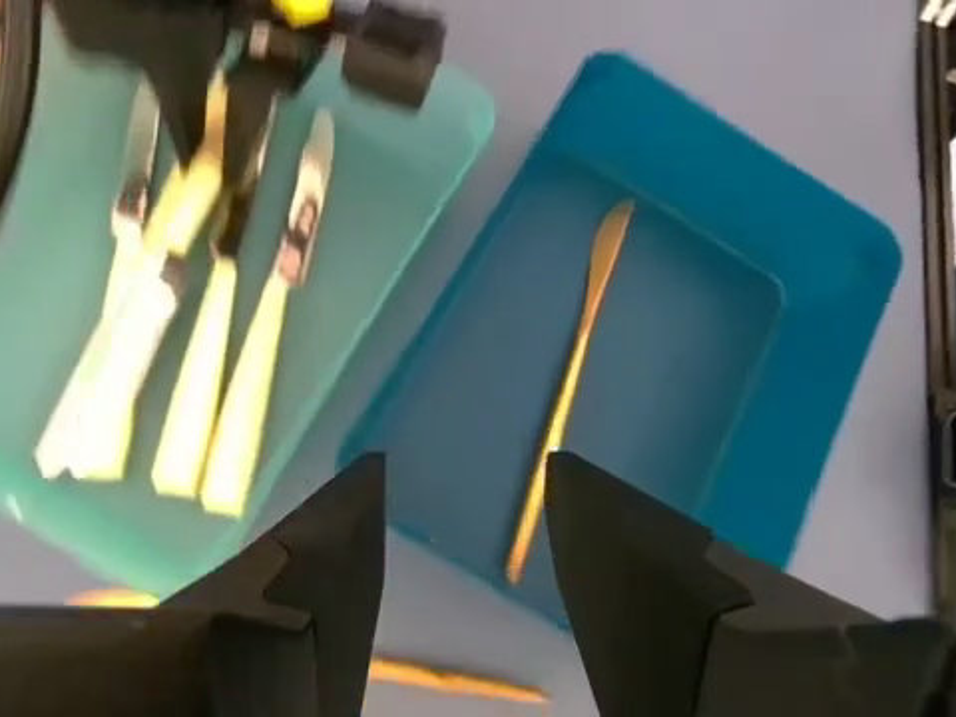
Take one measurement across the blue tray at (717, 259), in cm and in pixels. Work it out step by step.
True size ~ 19.1 cm
Opposite edges: (465, 263), (813, 484)
Size in the image = sqrt((813 - 465)**2 + (484 - 263)**2) = 412 px
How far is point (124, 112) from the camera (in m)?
0.329
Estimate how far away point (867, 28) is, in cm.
44.1
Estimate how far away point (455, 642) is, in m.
0.297
